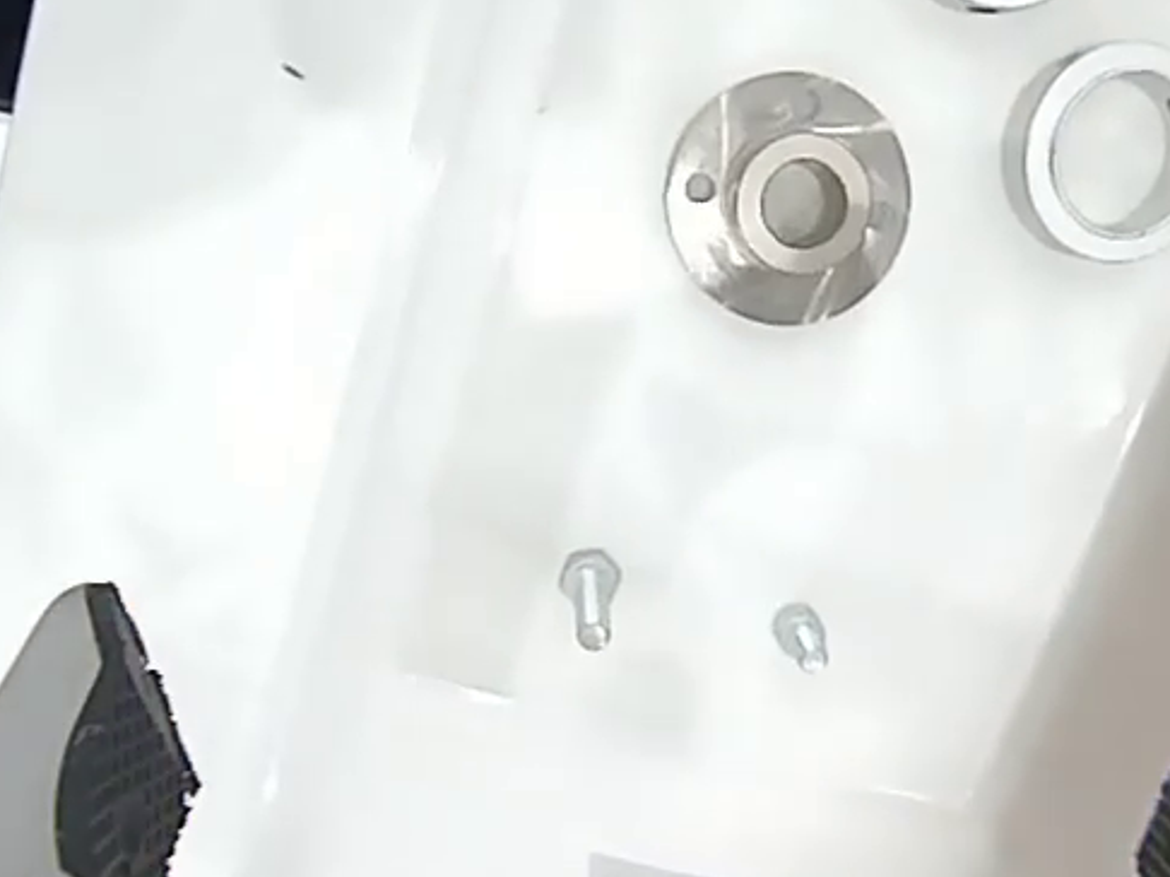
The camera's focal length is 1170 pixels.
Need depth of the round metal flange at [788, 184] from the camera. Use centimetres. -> 25.5 cm.
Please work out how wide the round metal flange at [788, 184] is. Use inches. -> Around 2.2 in across.
